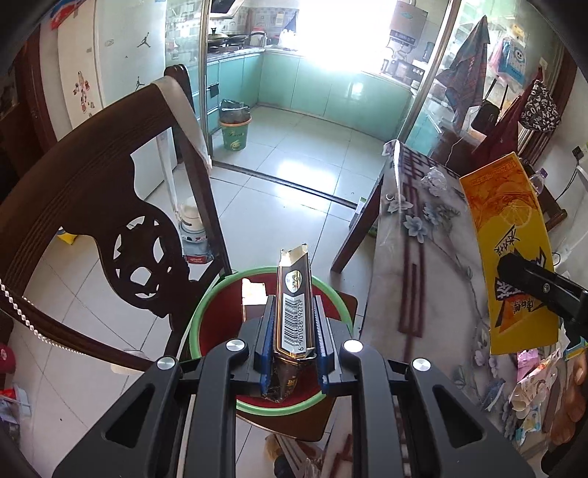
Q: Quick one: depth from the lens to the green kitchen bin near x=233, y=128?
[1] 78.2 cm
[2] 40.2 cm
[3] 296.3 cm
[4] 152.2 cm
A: 4
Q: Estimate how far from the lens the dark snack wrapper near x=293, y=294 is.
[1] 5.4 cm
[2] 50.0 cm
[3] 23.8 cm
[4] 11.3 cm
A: 4
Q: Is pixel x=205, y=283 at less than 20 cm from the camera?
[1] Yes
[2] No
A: 2
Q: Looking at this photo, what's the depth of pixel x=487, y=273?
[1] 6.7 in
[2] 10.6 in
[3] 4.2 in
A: 3
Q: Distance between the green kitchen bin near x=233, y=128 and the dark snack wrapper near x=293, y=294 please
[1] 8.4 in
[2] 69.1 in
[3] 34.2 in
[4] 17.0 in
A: 2
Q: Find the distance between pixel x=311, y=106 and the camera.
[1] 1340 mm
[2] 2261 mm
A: 2
